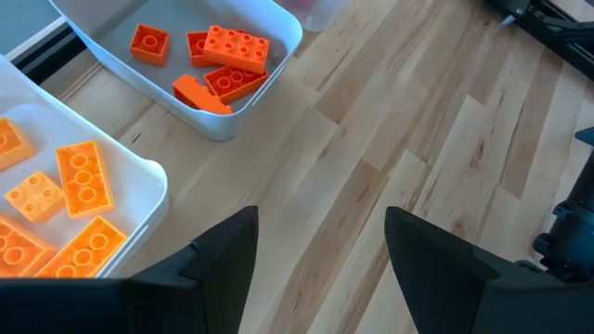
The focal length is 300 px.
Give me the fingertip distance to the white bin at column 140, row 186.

Approximately 247 mm.

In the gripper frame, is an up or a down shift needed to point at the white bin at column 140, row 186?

Down.

